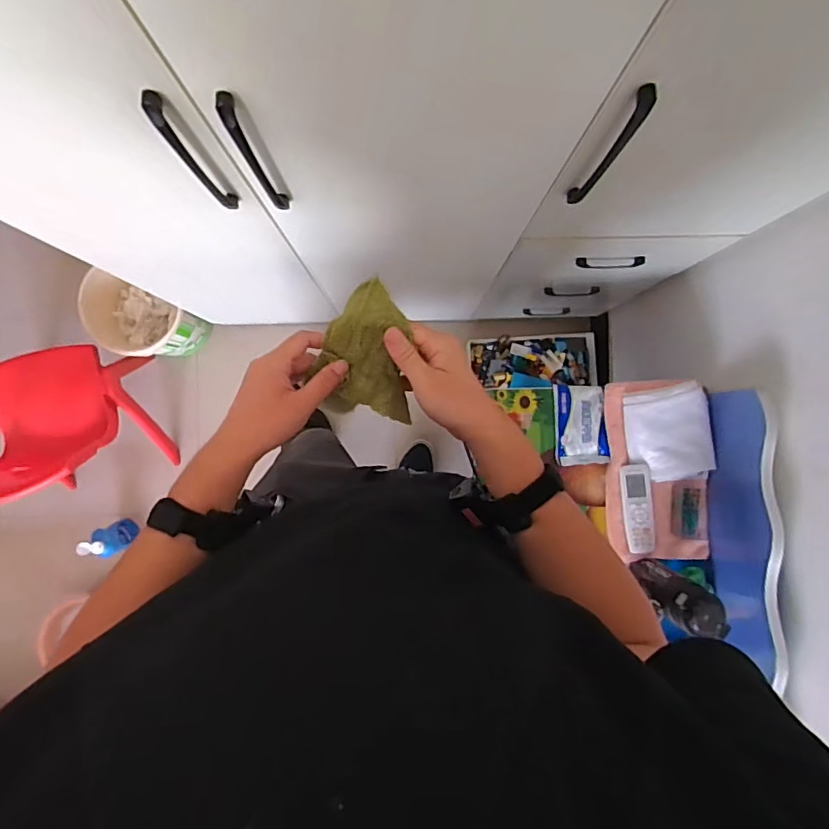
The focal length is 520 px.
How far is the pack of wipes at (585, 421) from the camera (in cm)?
96.7
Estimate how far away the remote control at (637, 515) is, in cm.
93.7
